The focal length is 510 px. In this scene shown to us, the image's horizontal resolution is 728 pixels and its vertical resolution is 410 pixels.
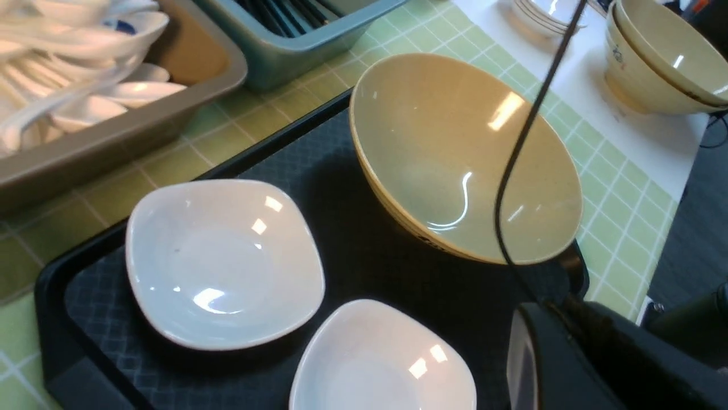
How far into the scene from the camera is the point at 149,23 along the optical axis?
1.255 feet

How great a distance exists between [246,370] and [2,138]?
200 mm

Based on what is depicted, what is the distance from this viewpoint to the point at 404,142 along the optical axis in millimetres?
493

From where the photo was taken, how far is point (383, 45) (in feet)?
2.05

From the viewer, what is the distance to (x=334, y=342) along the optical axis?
35.4 centimetres

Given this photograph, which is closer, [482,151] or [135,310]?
[135,310]

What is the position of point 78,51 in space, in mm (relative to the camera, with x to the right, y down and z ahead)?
(-193, -107, 346)

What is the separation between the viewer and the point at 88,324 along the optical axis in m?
0.32

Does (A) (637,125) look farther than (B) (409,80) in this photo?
Yes

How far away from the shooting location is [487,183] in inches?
19.83

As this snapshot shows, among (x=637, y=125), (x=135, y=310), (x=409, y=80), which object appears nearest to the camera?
(x=135, y=310)

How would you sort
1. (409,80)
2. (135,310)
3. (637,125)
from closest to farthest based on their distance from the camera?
1. (135,310)
2. (409,80)
3. (637,125)

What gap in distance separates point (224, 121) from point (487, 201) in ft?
0.83

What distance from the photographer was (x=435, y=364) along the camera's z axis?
379mm

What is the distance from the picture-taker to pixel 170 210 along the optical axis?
1.170ft

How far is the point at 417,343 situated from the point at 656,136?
22.72 inches

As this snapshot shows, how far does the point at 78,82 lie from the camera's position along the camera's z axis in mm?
347

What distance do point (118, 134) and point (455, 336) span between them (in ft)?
0.95

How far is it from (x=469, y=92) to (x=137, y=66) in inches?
11.73

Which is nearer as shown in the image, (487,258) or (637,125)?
(487,258)

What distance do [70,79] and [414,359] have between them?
0.31m

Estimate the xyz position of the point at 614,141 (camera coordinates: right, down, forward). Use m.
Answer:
(0.339, -0.096, 0.705)

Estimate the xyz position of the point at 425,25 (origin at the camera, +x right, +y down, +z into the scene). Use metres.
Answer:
(0.078, -0.247, 0.687)
